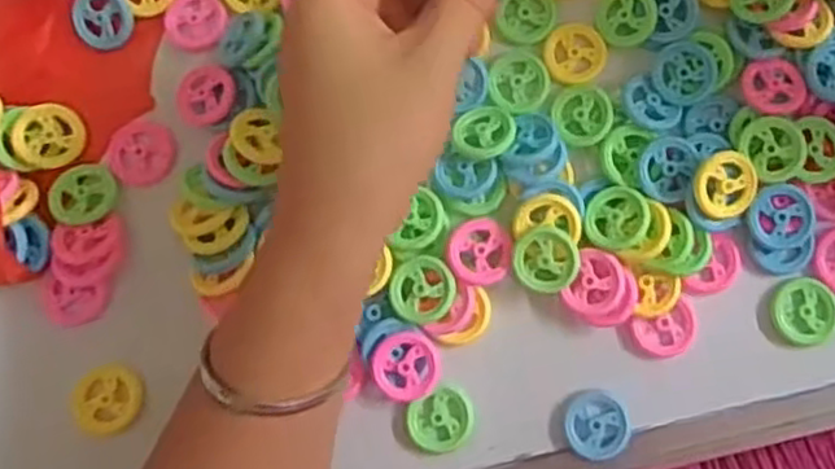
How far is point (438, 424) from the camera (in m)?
0.37
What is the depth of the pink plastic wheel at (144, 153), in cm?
39.7
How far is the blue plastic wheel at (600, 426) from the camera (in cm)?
37.3
